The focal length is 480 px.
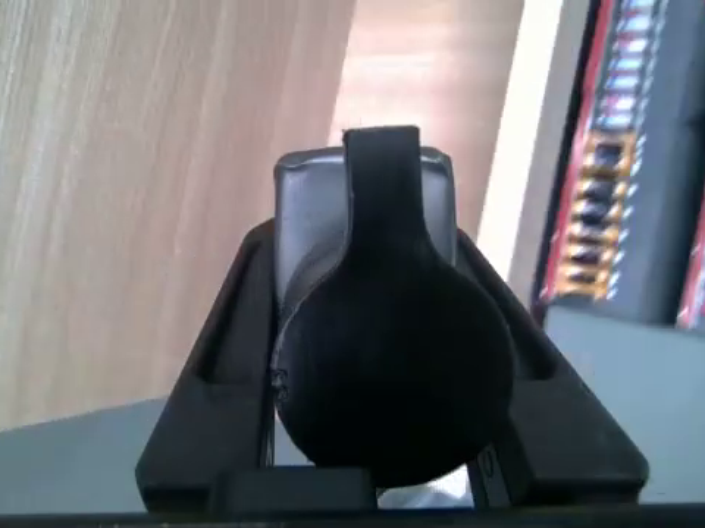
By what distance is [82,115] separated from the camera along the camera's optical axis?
300mm

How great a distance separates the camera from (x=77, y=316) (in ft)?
1.061

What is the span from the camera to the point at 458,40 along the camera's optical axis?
0.553 metres

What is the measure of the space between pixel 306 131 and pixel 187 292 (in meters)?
0.240

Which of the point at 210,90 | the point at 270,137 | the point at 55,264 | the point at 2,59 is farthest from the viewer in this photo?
the point at 270,137

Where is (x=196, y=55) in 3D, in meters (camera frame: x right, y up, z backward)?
(-0.128, 0.171, -0.378)

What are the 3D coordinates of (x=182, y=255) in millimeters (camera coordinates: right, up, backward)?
(-148, 7, -406)

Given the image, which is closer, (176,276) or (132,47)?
(132,47)

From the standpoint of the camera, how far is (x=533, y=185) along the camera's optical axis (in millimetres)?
338

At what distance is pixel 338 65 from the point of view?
0.586 m

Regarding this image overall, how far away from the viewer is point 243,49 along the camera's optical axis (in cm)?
42.6

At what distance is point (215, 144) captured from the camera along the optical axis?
0.417 m

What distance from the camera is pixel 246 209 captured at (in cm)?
47.0

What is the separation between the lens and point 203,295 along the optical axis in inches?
17.25

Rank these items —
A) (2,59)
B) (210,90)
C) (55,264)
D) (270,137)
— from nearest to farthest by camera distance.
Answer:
1. (2,59)
2. (55,264)
3. (210,90)
4. (270,137)

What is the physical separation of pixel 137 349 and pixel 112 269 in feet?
0.250

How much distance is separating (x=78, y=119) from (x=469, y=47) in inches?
16.62

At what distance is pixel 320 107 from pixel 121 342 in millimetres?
350

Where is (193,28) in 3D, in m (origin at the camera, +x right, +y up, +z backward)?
(-0.127, 0.189, -0.370)

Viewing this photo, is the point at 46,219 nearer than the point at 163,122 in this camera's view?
Yes

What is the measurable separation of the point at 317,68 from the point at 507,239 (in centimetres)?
32.8

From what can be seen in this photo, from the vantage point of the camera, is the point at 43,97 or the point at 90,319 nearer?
the point at 43,97

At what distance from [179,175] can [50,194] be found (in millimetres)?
112
